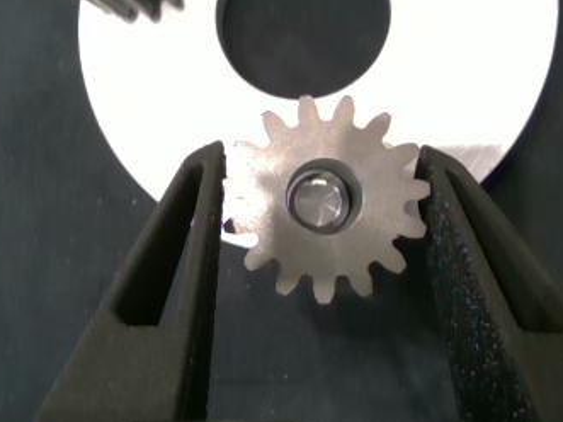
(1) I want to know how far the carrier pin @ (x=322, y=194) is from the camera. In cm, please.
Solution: 11.6 cm.
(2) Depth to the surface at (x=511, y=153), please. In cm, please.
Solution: 15.8 cm.
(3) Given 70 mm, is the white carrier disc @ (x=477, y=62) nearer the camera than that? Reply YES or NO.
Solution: NO.
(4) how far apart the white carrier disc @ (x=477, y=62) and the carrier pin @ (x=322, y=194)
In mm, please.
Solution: 68 mm.
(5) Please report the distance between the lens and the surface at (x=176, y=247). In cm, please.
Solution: 10.0 cm.
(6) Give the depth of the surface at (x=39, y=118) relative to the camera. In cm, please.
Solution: 17.9 cm.
